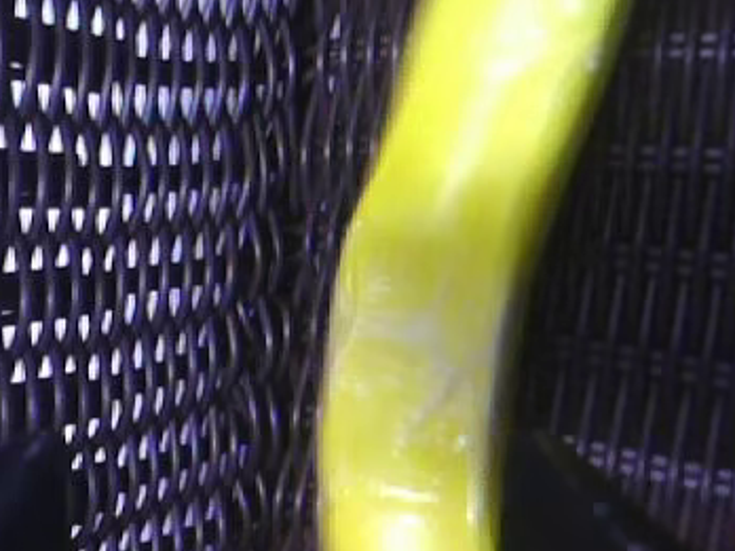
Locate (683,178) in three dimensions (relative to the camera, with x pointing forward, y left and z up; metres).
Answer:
(0.211, -0.061, 0.019)

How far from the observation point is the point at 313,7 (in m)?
0.229

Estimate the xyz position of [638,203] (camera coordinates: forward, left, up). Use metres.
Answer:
(0.214, -0.054, 0.015)

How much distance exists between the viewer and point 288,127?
0.230 meters

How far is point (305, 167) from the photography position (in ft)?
0.760

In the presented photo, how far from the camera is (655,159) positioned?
213mm

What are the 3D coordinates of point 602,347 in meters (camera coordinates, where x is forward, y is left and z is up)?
(0.219, -0.047, -0.014)

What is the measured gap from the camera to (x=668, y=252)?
21.3 centimetres

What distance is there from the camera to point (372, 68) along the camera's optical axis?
225mm

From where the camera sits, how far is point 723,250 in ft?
0.691

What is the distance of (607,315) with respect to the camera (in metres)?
0.218

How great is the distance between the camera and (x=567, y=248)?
8.60 inches
